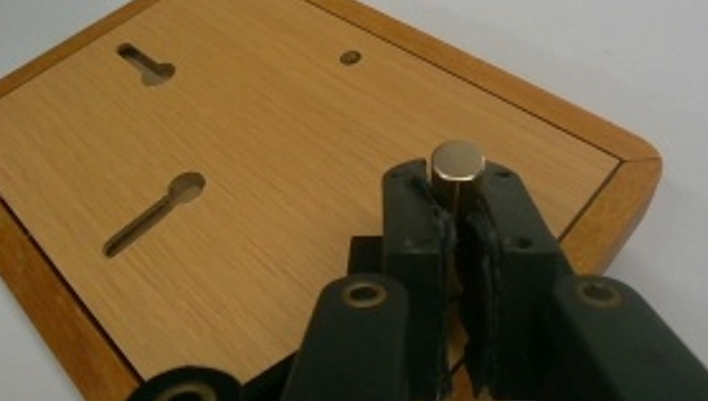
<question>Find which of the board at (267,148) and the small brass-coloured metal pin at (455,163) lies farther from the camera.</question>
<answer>the board</answer>
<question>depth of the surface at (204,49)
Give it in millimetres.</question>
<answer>roughly 179 mm</answer>
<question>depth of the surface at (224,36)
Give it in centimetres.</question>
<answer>roughly 18.2 cm</answer>
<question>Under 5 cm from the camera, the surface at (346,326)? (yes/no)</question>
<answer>no</answer>
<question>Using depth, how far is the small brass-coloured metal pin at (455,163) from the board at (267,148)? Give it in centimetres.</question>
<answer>roughly 7.1 cm</answer>
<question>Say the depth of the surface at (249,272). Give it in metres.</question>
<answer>roughly 0.117 m</answer>
